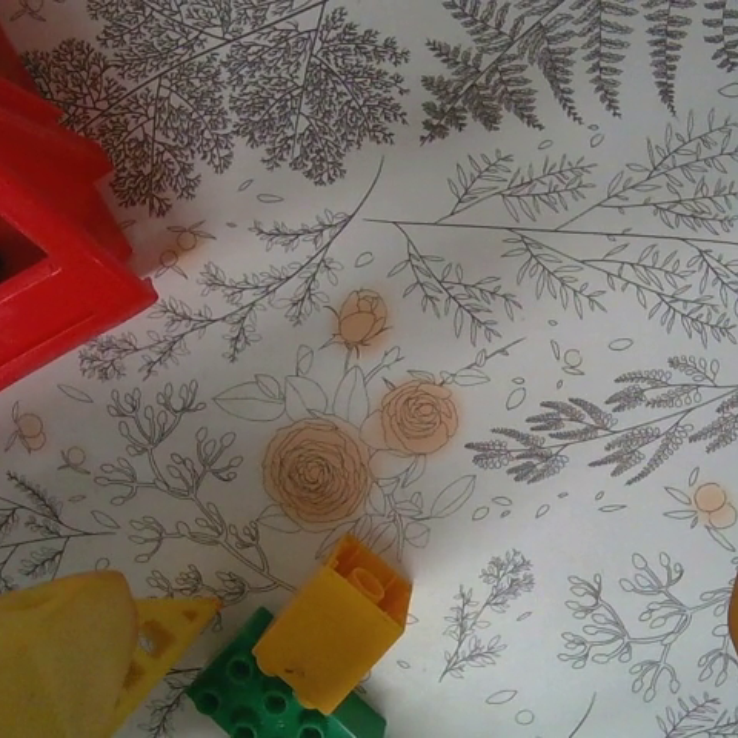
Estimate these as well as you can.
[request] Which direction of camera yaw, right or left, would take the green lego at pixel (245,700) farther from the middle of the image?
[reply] right
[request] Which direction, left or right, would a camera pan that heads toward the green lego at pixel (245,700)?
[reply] left
